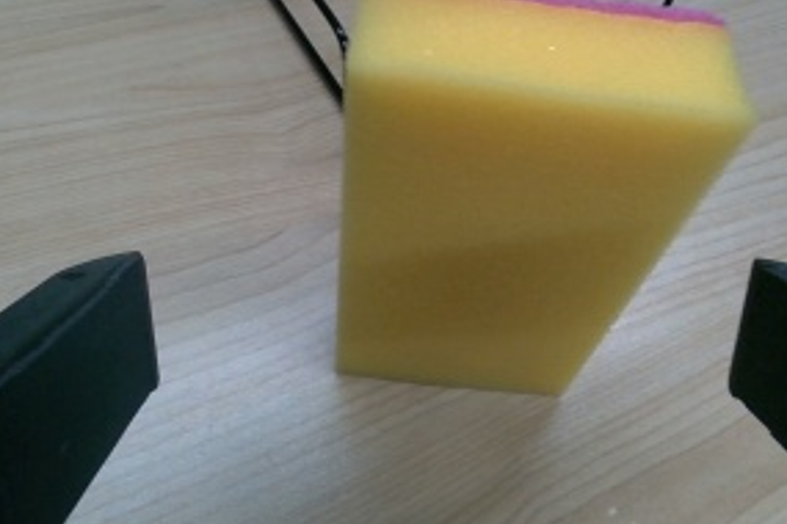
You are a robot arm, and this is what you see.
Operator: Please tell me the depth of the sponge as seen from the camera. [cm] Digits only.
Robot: 11.4
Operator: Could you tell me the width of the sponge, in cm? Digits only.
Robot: 6.6
